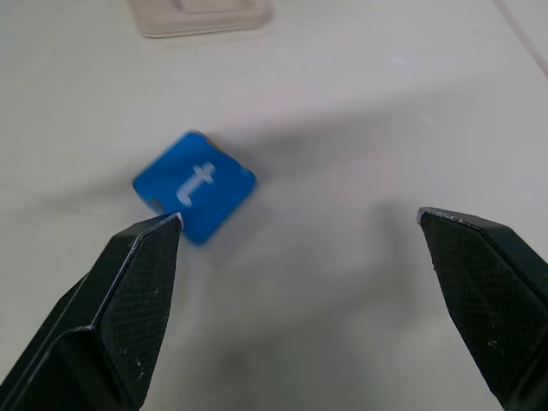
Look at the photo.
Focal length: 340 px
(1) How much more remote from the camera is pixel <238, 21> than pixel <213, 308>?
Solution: Approx. 5cm
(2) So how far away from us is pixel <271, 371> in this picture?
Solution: Approx. 10cm
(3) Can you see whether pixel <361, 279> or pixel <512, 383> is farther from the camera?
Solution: Pixel <361, 279>
